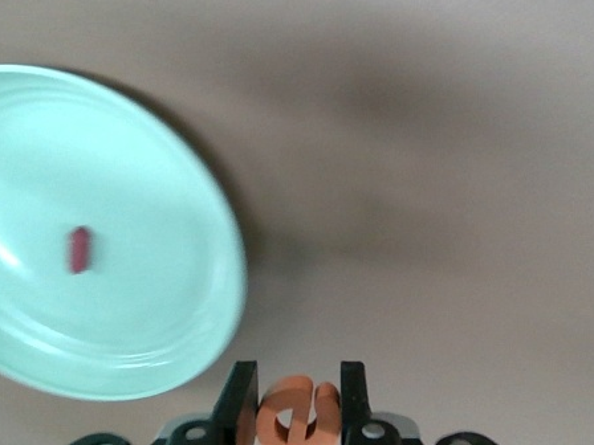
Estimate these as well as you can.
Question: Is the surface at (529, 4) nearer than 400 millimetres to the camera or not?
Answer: yes

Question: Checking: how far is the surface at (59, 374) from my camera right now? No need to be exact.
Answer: 322 millimetres

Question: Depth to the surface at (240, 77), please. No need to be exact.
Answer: 242 millimetres

